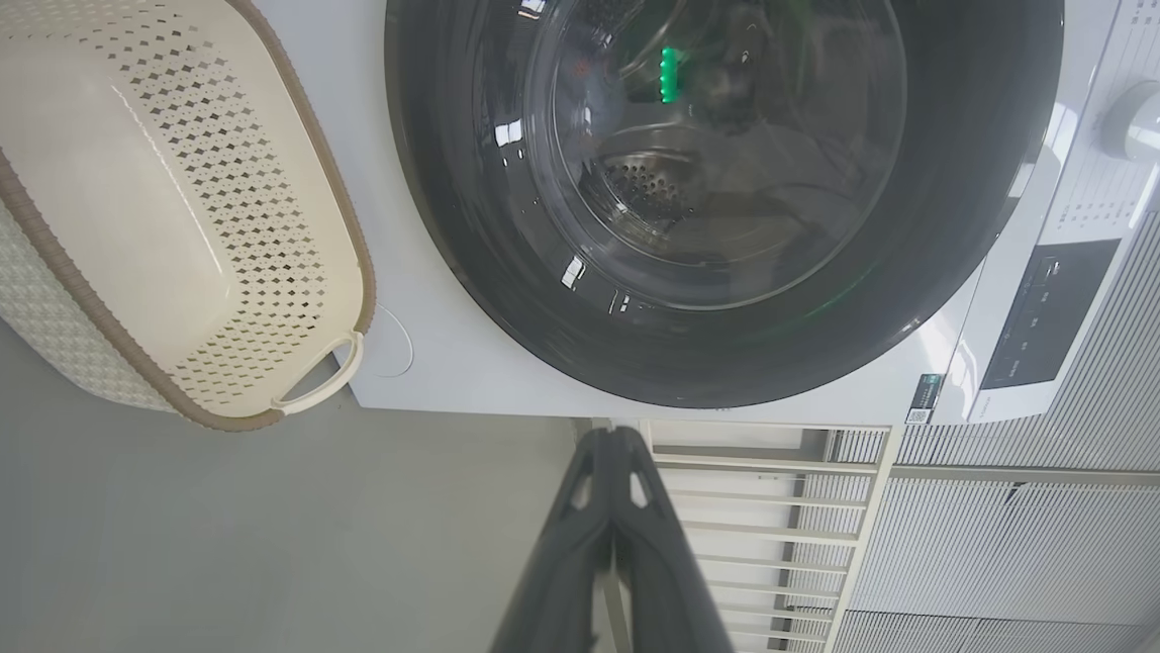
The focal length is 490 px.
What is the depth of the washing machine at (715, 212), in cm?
40.3
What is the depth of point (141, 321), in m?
0.374
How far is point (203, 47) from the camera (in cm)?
32.6
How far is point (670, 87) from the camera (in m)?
0.389
